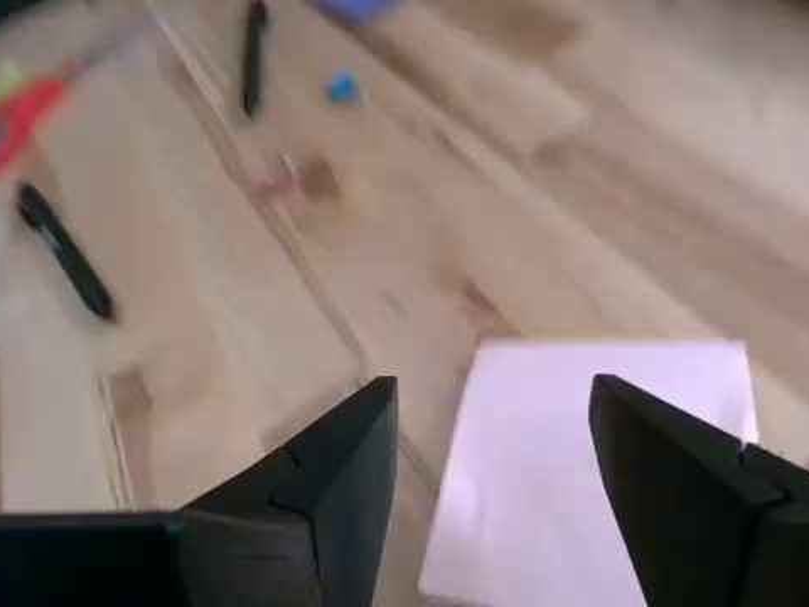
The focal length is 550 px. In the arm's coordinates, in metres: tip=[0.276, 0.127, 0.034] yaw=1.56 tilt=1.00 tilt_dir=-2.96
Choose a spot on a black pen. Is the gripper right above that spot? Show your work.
Black pen: at (32, 208)
Spot straight below the gripper: (544, 479)
Error right in the image ≈ -0.258 m
Error up in the image ≈ 0.163 m
Image right, in the arm's axes = (cos(yaw), sin(yaw)) = (cos(1.56), sin(1.56)) = (0.011, 1.000)
Image up, in the arm's axes = (-sin(yaw), cos(yaw)) = (-1.000, 0.011)
Move = error right × image right + error up × image up = -0.258 × (0.011, 1.000) + 0.163 × (-1.000, 0.011) = (-0.166, -0.256) m
Target = tip + move = (0.276, 0.127) + (-0.166, -0.256) = (0.110, -0.129) m
Distance to move = √((-0.166)² + (-0.256)²) = 0.305 m
Lined up (within 0.02 m)? 0.305 ≥ 0.02, so no
